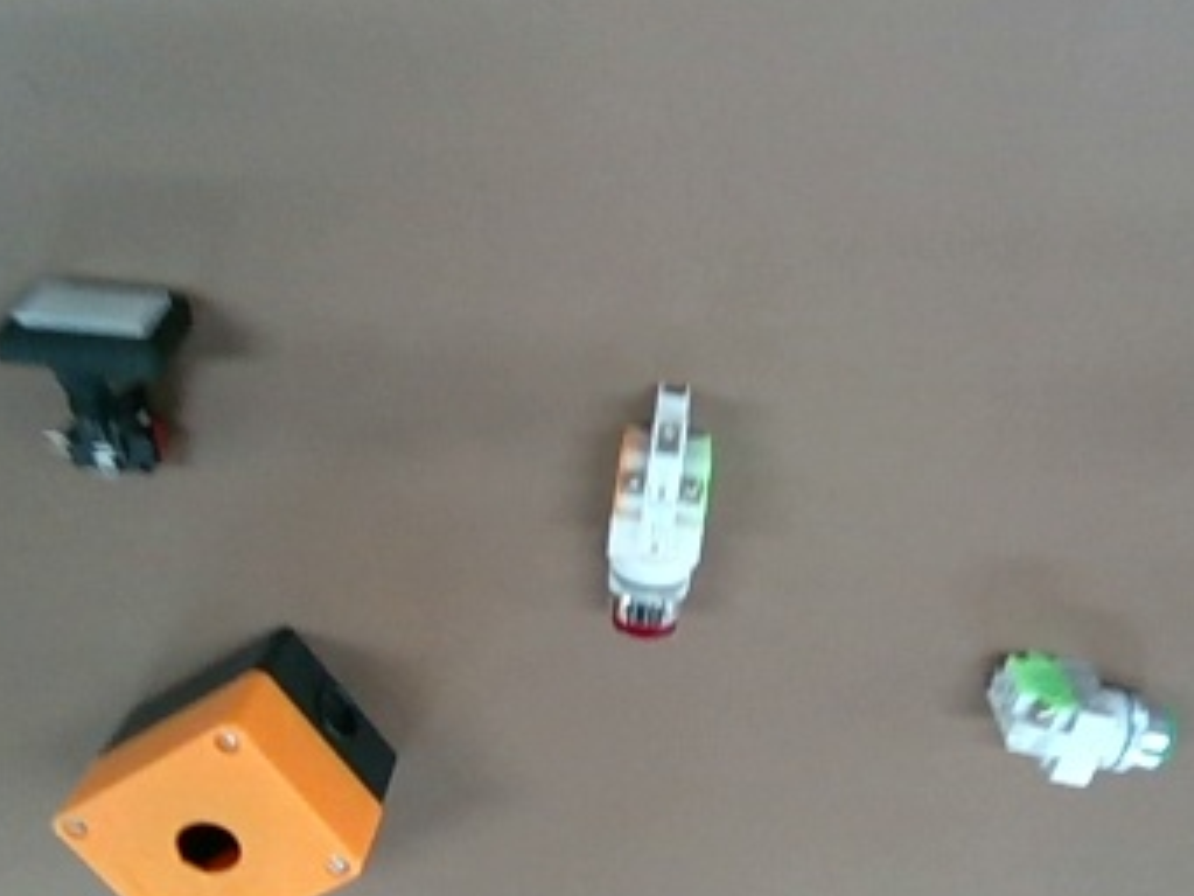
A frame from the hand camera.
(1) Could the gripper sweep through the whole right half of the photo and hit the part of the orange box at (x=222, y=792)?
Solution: No.
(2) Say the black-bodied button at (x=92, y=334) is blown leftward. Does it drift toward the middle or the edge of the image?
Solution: The edge.
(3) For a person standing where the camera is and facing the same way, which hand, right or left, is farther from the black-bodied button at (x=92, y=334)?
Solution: Right.
